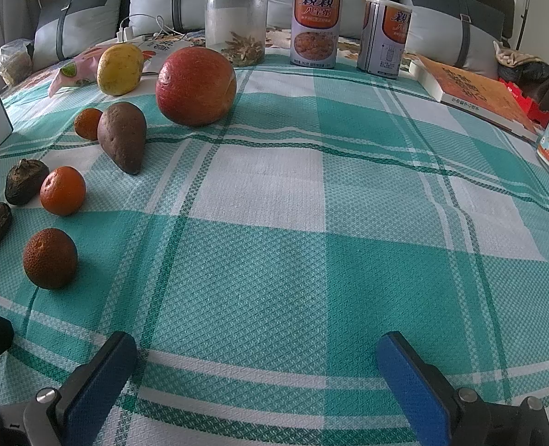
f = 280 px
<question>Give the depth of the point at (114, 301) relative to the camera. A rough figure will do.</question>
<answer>Around 4 inches</answer>
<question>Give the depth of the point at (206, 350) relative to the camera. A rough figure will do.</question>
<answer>Around 4 inches</answer>
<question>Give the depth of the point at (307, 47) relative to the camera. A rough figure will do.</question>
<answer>Around 12 inches</answer>
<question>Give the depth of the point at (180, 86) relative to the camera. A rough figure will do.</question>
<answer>Around 7 inches</answer>
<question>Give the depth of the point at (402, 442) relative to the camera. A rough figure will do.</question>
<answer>Around 3 inches</answer>
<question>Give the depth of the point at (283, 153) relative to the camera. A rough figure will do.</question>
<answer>Around 7 inches</answer>
